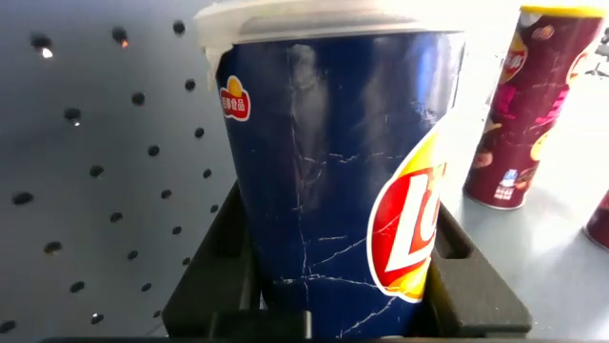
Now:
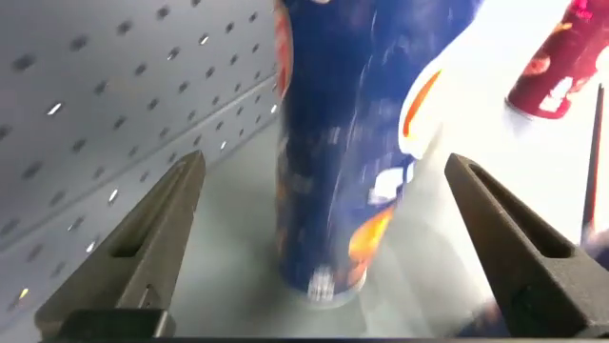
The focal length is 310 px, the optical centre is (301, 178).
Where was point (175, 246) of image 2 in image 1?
on the gripper
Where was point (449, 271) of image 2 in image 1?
out of view
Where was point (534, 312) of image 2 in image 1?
on the gripper
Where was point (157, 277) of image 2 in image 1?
on the gripper
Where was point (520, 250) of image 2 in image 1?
on the gripper
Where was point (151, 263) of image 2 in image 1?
on the gripper
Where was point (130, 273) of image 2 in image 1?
on the gripper
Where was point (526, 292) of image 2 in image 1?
on the gripper
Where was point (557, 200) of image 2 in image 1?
out of view
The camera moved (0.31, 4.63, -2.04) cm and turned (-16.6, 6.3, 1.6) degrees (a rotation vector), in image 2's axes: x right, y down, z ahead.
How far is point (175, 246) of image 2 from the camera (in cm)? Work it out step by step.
Match in image 1: it moves with the camera, so can't triangulate
Depth by eye ≈ 10.0 cm
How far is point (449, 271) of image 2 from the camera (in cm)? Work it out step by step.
Match in image 1: out of view, so can't triangulate
Depth by eye ≈ 22.7 cm
